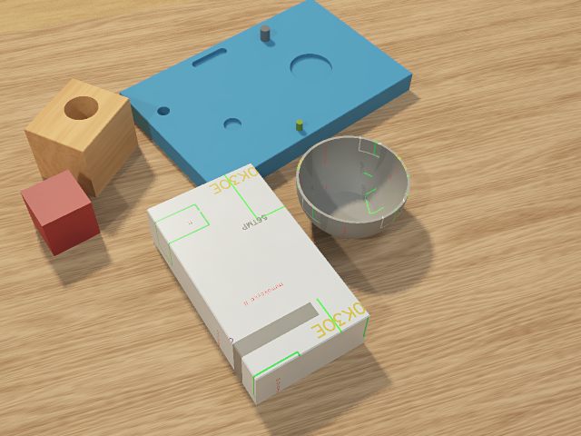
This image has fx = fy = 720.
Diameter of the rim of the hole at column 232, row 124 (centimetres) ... 1.5
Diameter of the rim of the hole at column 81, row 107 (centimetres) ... 2.6
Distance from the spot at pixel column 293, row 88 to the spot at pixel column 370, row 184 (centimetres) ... 11.4
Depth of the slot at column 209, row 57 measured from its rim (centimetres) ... 0.4
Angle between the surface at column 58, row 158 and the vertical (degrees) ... 0
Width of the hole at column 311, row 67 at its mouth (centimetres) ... 3.7
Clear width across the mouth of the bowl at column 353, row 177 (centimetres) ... 7.9
